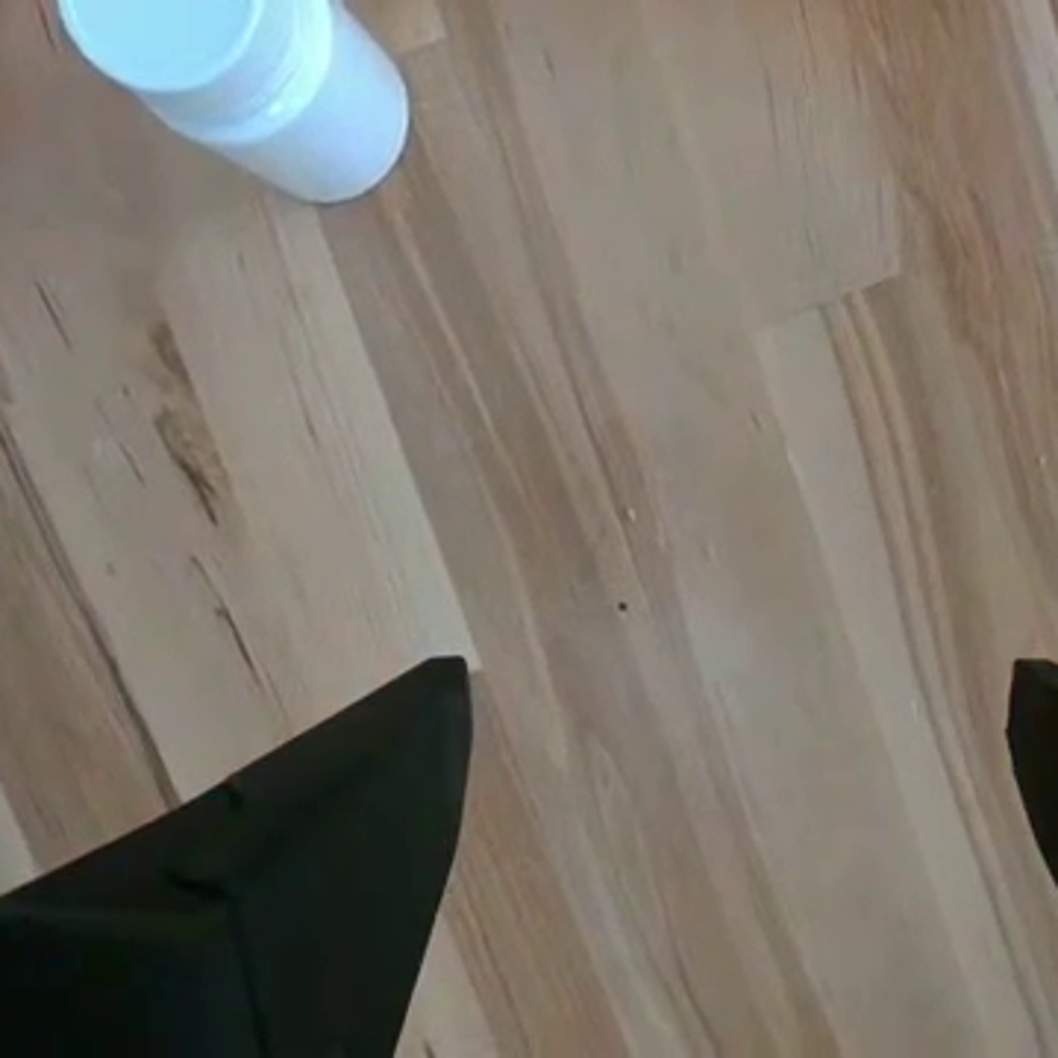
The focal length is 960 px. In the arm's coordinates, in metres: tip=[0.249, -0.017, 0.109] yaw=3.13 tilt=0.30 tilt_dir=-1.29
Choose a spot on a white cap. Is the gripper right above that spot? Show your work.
White cap: pixel (198, 54)
Where the gripper would land: (752, 571)
Error right in the image ~ -0.091 m
Error up in the image ~ 0.094 m
Image right, in the arm's axes = (cos(yaw), sin(yaw)) = (cos(3.13), sin(3.13)) = (-1.000, 0.012)
Image up, in the arm's axes = (-sin(yaw), cos(yaw)) = (-0.012, -1.000)
Move = error right * image right + error up * image up = -0.091 * (-1.000, 0.012) + 0.094 * (-0.012, -1.000) = (0.090, -0.095) m
Goal = tip + move = (0.249, -0.017) + (0.090, -0.095) = (0.339, -0.112) m
Length of the move = sqrt(0.090**2 + (-0.095)**2) = 0.131 m
Lined up (within 0.02 m)? 0.131 >= 0.02, so no
